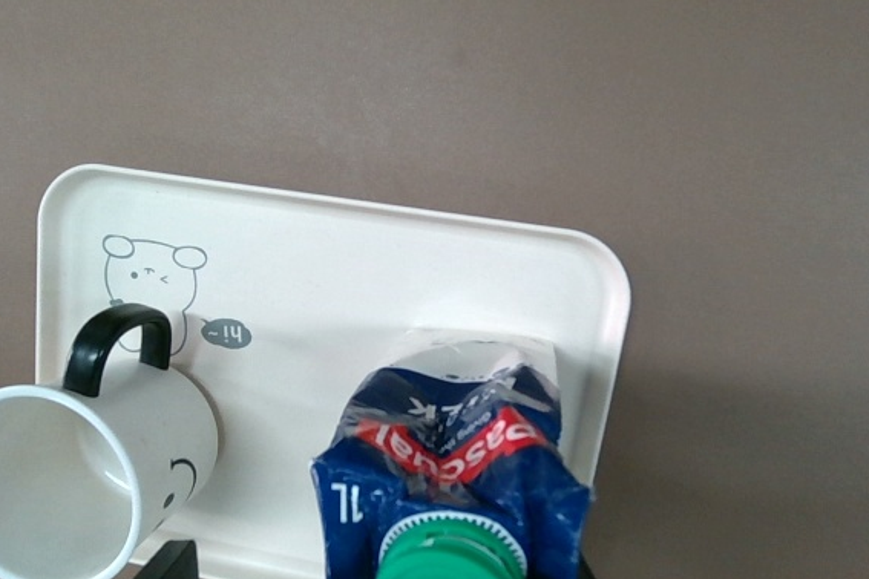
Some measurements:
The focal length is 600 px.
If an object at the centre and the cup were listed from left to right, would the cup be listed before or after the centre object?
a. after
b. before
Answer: b
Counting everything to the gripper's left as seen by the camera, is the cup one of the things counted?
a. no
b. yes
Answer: b
